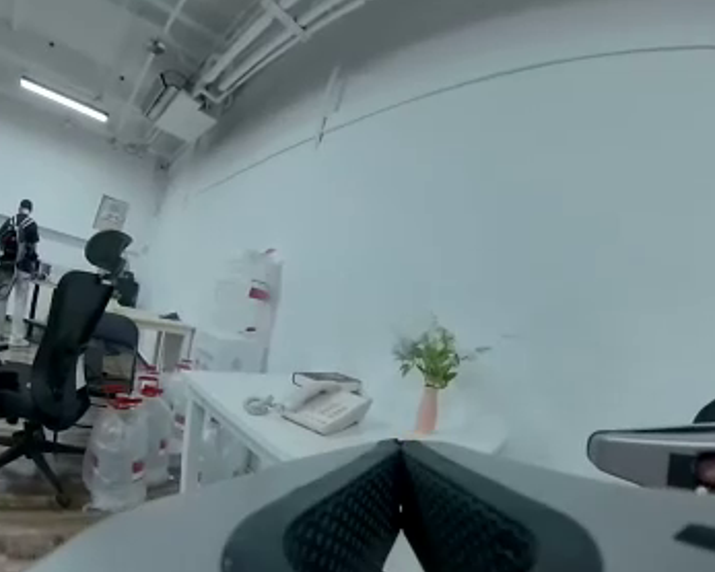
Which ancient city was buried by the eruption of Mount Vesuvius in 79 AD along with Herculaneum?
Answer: Pompeii was buried by that eruption.
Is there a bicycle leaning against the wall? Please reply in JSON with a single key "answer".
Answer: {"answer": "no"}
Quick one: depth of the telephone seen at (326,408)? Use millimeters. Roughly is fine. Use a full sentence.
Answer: By my estimate, the telephone seen at (326,408) is 771 mm from the camera.
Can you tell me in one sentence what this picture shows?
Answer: Beyond a gripper's dark jaws, a white-walled room holds a white table with a desk phone and a vase of greenery, with black office chairs, large clear plastic bottles and a person off to the left.
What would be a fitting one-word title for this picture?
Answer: Workspace
